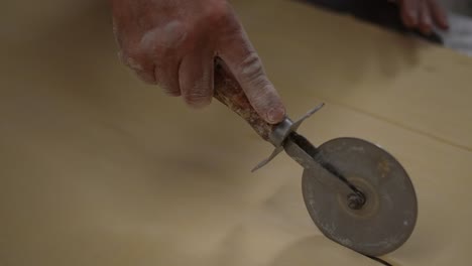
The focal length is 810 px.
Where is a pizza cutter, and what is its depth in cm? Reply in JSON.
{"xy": [337, 179], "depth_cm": 63.2}
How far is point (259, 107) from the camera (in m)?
0.630
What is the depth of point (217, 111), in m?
0.824
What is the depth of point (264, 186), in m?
0.741
